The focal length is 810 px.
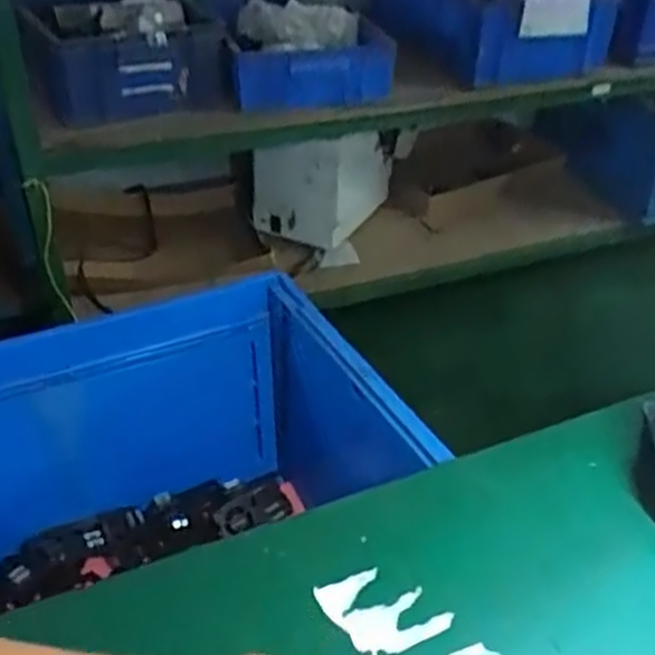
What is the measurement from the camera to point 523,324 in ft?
6.948

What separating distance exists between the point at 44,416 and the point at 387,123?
3.538 feet

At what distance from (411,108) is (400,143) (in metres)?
0.506

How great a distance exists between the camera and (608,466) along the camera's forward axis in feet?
1.703

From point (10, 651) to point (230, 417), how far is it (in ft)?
2.470

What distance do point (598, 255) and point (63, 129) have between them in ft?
4.410

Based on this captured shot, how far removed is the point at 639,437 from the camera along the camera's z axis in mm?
535

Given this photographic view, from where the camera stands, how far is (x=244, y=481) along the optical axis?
105.5cm

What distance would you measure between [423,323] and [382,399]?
1173 millimetres

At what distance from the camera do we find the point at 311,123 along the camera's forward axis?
1642 mm

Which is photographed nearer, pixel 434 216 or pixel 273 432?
pixel 273 432

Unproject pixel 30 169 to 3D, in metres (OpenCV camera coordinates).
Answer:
(-0.551, -0.293, 1.506)

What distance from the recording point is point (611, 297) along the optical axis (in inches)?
84.44

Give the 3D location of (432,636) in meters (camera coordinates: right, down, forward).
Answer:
(0.054, 0.160, 0.414)

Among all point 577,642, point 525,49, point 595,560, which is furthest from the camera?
point 525,49

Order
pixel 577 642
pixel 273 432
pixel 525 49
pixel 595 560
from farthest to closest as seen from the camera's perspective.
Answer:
pixel 525 49
pixel 273 432
pixel 595 560
pixel 577 642

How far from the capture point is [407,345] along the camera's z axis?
2040 millimetres

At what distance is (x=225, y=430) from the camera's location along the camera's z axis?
102.2 cm

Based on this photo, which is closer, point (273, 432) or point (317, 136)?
point (273, 432)

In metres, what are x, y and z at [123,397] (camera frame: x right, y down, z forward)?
(-0.236, 0.081, 0.932)

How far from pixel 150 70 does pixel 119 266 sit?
48.5 centimetres

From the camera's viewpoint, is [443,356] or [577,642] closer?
[577,642]

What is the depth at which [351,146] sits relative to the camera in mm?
1765
